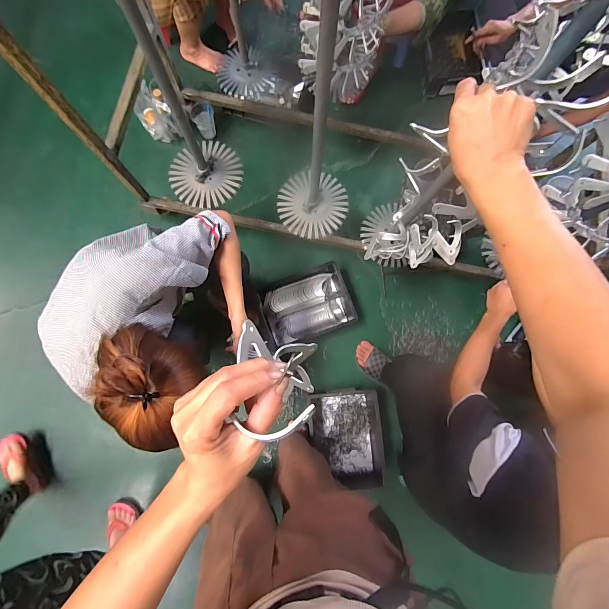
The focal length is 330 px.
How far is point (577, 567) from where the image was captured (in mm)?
176

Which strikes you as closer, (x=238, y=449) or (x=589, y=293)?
(x=238, y=449)

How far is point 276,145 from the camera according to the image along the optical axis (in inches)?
60.47

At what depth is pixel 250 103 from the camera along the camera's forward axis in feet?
4.386

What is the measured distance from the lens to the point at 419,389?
833 mm

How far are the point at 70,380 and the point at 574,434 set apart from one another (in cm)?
81.4

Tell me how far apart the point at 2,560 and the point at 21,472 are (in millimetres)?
237

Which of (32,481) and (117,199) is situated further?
(117,199)

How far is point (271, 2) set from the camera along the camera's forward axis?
4.726 ft

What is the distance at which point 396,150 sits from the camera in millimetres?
1340

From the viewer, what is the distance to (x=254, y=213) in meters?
1.352

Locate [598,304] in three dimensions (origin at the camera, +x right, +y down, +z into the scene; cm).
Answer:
(22.7, 0.0, 25.3)

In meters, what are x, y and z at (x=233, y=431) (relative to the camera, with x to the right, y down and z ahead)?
(-0.052, 0.094, 0.238)

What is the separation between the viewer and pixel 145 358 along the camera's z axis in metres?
0.580

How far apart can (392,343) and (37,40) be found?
1.841 metres

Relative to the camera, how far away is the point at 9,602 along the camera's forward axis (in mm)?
601

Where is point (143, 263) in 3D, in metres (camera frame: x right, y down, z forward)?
(-0.315, -0.079, 0.638)

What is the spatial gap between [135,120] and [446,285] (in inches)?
57.32

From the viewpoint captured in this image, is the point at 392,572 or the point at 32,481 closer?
the point at 392,572

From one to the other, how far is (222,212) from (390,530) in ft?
2.466

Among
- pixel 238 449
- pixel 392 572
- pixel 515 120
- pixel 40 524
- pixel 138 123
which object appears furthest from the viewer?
pixel 138 123

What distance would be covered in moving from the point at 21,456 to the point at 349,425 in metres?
1.140

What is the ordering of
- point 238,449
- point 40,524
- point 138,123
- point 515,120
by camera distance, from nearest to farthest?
point 238,449 < point 515,120 < point 40,524 < point 138,123
